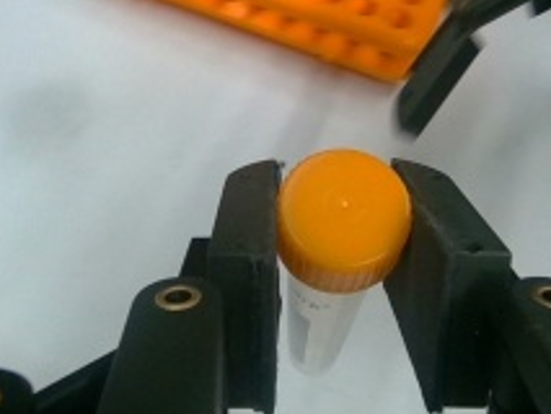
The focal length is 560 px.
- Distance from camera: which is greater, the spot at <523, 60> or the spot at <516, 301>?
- The spot at <523, 60>
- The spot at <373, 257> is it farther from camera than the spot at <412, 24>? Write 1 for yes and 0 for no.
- 0
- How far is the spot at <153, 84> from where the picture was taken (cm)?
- Around 35.1 centimeters
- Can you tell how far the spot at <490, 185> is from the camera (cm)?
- Around 33.2 centimeters
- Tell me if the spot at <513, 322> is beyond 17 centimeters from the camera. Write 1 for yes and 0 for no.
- 0
